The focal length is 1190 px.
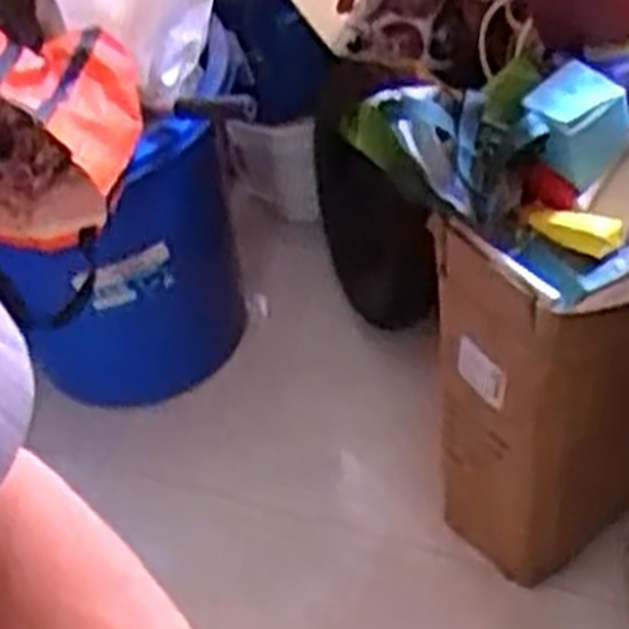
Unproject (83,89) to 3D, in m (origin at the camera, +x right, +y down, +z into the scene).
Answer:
(-0.254, -0.249, 1.368)

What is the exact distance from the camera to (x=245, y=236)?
78.84 inches

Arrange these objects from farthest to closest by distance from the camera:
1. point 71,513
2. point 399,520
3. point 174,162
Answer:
point 399,520 → point 174,162 → point 71,513

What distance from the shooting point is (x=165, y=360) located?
1.786 m

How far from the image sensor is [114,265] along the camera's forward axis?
1602 mm

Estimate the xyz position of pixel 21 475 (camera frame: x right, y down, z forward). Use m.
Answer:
(-0.103, 0.058, 0.434)

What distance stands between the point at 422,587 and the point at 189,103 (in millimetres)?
721

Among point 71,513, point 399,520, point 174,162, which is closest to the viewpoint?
point 71,513

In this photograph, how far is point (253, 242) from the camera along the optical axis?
2.000m

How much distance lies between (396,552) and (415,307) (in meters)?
0.363

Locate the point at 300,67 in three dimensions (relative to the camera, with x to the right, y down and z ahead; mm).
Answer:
(-19, -360, 1765)

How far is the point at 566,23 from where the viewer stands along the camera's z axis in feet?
4.653

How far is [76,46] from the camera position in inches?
54.01

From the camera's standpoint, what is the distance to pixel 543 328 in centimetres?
121.5

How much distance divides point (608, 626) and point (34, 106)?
93.1cm

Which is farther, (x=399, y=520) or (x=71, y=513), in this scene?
(x=399, y=520)

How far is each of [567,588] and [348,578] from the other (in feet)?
1.056

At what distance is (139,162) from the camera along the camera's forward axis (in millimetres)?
1497

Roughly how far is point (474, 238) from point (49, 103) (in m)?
0.478

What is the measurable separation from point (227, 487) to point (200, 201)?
17.33 inches

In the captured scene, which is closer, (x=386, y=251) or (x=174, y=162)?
(x=174, y=162)

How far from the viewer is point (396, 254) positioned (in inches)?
69.37
